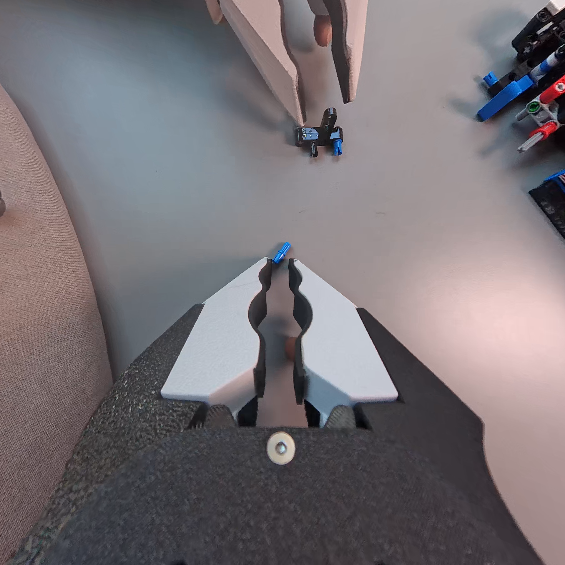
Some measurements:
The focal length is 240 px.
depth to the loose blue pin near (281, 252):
0.15m
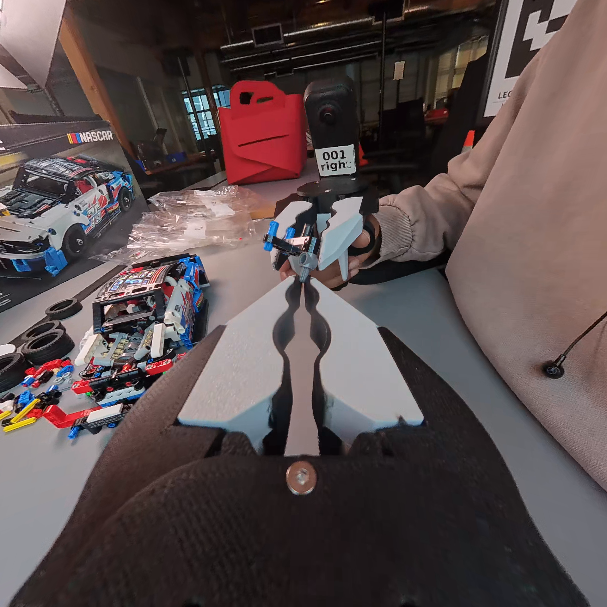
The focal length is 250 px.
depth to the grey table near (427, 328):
0.27m
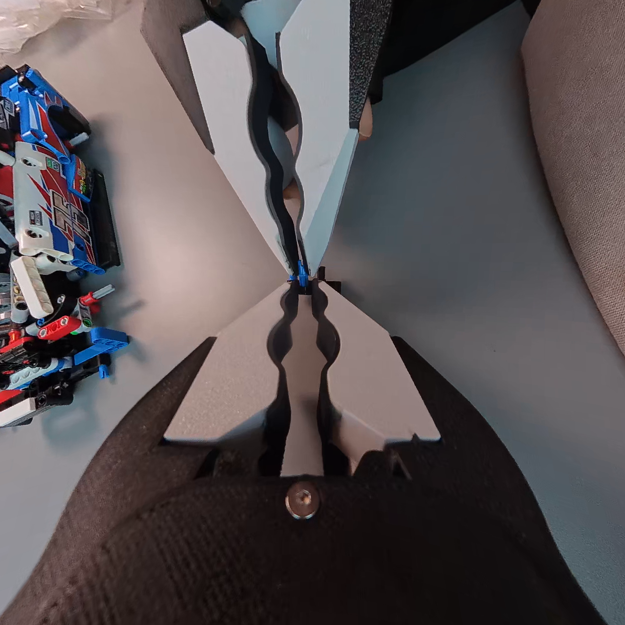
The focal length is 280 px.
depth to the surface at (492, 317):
0.15m
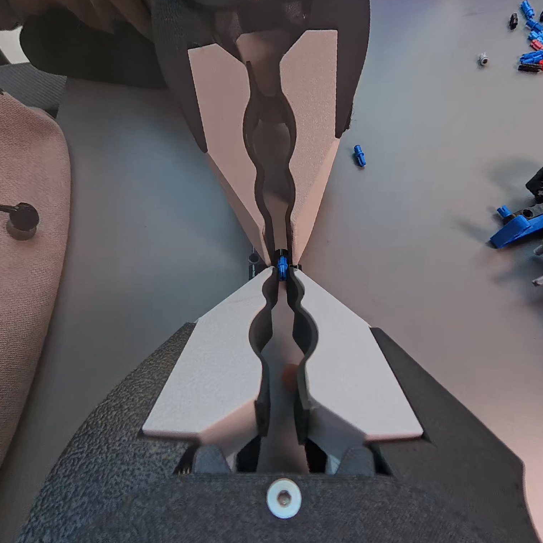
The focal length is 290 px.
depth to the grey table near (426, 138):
0.22m
